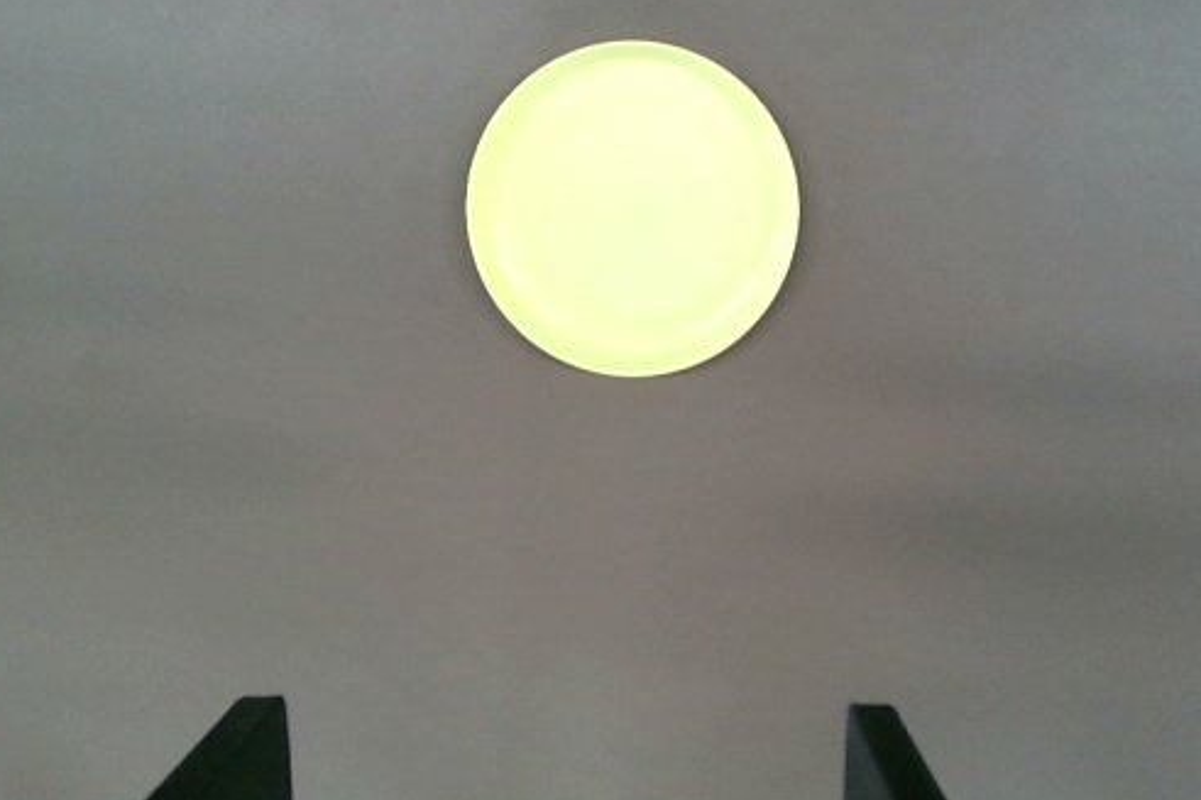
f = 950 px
Query: Teleop here, how wide is the yellow plate so I can set the jaws? In inches, please.
Result: 7.4 inches
